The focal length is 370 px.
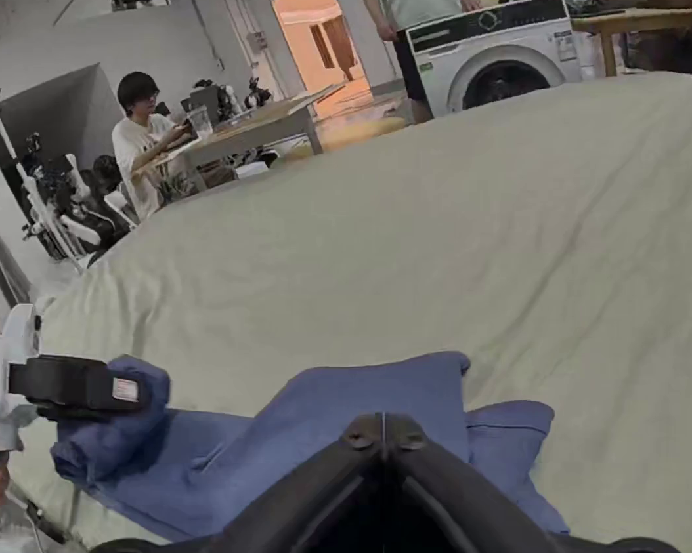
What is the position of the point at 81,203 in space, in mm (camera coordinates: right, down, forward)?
(-2349, -595, 2737)

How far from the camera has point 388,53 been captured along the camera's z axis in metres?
5.316

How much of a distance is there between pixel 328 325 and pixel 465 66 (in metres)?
1.166

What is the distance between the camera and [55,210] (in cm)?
260.6

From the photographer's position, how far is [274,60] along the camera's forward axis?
571.3 centimetres

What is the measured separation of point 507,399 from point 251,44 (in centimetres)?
667.8

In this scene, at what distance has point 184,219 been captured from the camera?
3.596 ft

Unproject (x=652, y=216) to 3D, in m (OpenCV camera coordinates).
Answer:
(0.324, -0.060, 0.304)

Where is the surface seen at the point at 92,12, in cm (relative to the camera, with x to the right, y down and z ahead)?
(-397.4, -385.7, 384.3)

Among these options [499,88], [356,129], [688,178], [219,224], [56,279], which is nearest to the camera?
[688,178]

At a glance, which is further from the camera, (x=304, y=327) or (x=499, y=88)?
(x=499, y=88)

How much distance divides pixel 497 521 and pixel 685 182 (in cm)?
48.5

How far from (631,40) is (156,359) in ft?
7.988

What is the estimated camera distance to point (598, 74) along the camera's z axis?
100.1cm

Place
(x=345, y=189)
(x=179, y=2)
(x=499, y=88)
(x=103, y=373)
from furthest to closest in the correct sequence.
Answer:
(x=179, y=2)
(x=499, y=88)
(x=345, y=189)
(x=103, y=373)

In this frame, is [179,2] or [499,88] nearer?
[499,88]

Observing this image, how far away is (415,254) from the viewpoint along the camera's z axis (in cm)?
43.6

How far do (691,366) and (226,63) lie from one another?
22.092ft

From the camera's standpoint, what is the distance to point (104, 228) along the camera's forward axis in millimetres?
2698

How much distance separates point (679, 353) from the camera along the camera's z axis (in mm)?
190

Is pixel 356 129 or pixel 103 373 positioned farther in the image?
pixel 356 129

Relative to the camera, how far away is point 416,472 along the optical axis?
0.262ft

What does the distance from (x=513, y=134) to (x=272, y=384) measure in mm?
622
